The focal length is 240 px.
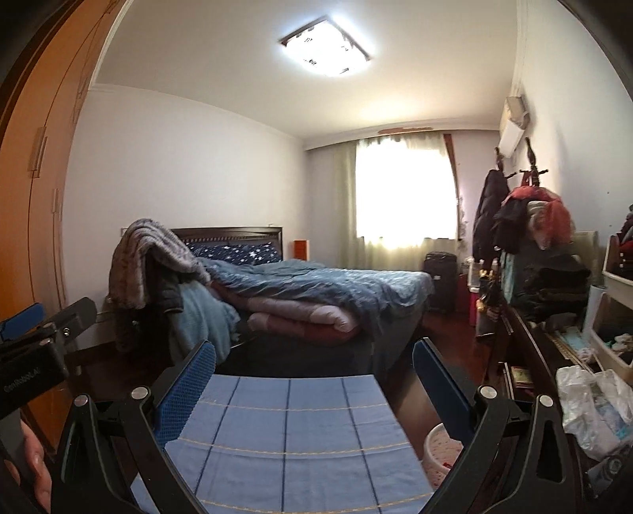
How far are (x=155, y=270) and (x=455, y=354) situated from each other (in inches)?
84.37

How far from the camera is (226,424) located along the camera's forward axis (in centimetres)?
48.8

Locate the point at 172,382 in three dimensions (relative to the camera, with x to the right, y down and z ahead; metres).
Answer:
(-0.057, 0.045, 0.080)

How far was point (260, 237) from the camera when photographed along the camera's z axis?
10.420 ft

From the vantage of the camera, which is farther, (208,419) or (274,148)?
(274,148)

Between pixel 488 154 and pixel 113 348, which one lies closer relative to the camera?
pixel 113 348

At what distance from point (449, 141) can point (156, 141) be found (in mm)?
3677

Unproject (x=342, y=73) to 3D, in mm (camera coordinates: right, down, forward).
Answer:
(301, -1975, 1804)

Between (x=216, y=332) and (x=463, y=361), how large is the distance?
1784mm

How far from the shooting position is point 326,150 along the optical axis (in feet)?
12.26

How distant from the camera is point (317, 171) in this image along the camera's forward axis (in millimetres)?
3874

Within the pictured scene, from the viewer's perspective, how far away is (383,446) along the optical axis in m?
0.41

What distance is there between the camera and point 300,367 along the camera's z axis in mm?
1008

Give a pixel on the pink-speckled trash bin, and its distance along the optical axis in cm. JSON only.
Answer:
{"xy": [439, 447], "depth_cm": 53.9}

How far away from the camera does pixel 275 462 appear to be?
0.38 m

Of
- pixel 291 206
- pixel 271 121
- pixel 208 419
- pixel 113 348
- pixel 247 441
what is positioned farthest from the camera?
pixel 291 206

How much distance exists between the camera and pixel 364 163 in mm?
3375

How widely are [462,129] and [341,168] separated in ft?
6.60
